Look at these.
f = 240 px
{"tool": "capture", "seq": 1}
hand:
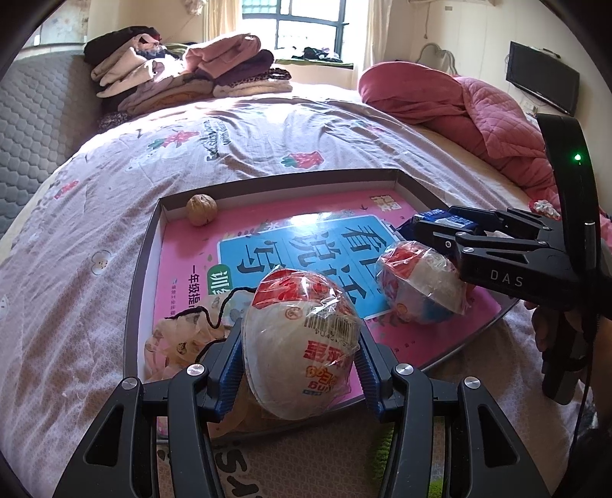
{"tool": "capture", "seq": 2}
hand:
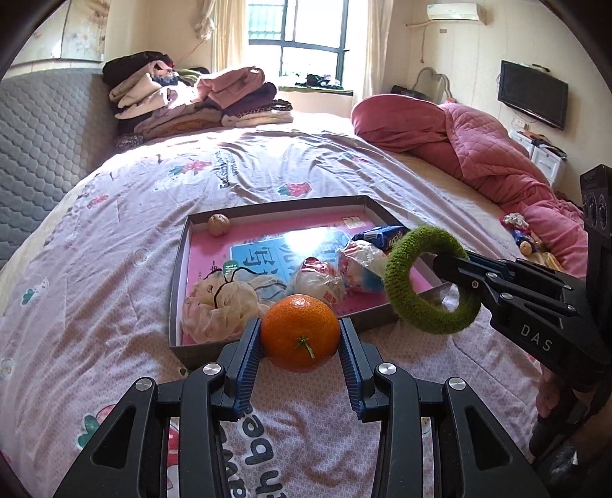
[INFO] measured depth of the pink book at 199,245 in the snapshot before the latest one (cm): 20.6
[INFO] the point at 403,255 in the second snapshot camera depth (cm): 13.9
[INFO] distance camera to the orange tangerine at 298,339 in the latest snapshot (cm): 9.7
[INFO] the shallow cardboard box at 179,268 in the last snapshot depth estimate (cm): 24.3
